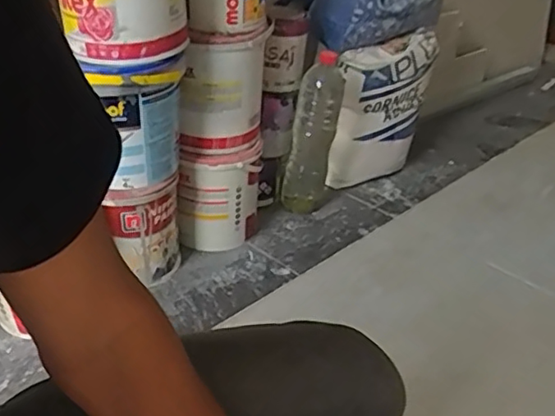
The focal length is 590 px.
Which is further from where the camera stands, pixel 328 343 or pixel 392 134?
pixel 392 134

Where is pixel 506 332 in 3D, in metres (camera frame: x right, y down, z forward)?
(0.380, 0.213, 1.002)

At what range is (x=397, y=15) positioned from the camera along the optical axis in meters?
1.22

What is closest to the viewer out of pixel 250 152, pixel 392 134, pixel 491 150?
pixel 250 152

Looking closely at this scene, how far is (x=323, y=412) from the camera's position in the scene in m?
0.44

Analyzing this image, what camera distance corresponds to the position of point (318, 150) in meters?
1.22

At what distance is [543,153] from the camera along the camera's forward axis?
65.03 inches

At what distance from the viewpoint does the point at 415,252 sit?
1191mm

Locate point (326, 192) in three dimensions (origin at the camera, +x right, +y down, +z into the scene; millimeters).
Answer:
(102, -28, 1315)

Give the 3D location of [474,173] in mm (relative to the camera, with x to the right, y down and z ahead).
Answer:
(477, -75, 1527)

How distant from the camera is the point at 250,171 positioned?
107.6 cm

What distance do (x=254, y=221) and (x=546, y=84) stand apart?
1.30 m

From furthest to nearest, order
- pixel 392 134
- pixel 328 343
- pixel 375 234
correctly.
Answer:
pixel 392 134, pixel 375 234, pixel 328 343

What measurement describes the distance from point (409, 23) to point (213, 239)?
0.58 m

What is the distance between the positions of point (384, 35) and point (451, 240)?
1.384 ft

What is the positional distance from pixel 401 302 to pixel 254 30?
1.716 feet

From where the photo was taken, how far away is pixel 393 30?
1.22 meters

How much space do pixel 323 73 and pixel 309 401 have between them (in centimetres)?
80.6

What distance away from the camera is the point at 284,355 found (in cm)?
46.1

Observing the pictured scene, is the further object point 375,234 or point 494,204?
point 494,204

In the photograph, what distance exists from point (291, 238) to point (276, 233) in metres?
0.04

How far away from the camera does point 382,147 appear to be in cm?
137.4

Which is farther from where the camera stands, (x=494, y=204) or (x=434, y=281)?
(x=494, y=204)
